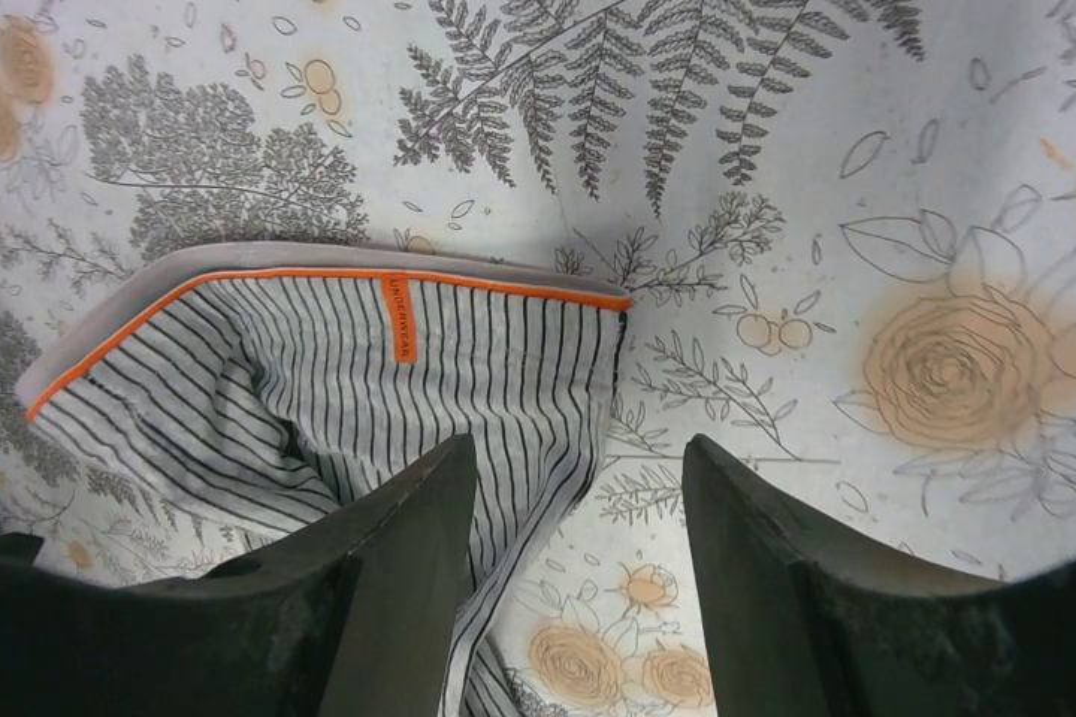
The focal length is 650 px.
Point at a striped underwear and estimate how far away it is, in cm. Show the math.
Position in the image: (277, 365)
Opposite edges: (56, 346), (567, 513)
Apparent size = sqrt((567 - 56)^2 + (513 - 346)^2) = 538 px
Real size ≈ 18.0 cm
Depth = focal length * real size / apparent size = 650 * 18.0 / 538 = 21.7 cm
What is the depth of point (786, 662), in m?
0.073
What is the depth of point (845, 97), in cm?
14.4
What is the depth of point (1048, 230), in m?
0.138
